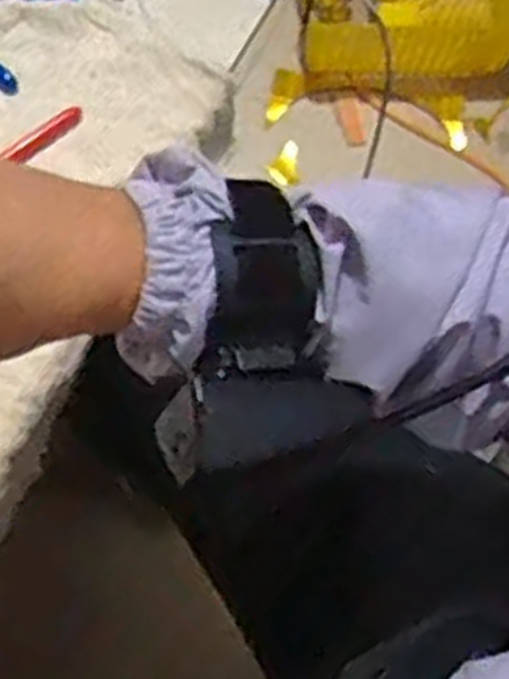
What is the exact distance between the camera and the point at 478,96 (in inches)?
46.58

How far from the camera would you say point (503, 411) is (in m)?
0.365

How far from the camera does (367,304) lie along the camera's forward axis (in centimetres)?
33.7

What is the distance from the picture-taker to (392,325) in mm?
340

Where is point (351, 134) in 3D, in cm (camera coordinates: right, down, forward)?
(11.4, -23.9, 113.2)

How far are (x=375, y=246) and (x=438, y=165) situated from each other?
834 millimetres

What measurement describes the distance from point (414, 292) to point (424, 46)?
2.952 feet

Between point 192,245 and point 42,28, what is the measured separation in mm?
296

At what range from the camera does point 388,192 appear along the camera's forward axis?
342mm

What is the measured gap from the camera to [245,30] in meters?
0.569

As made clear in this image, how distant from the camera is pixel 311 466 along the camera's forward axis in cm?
54.1

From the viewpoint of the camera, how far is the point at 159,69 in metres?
0.554

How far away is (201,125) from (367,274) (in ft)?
0.805

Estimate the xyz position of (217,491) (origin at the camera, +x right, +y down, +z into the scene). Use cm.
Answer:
(-2.0, 8.2, 56.4)

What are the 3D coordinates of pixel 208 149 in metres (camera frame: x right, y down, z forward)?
(-0.026, -0.108, 0.552)

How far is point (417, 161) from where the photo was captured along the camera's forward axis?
1.129 metres

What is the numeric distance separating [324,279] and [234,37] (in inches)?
11.22
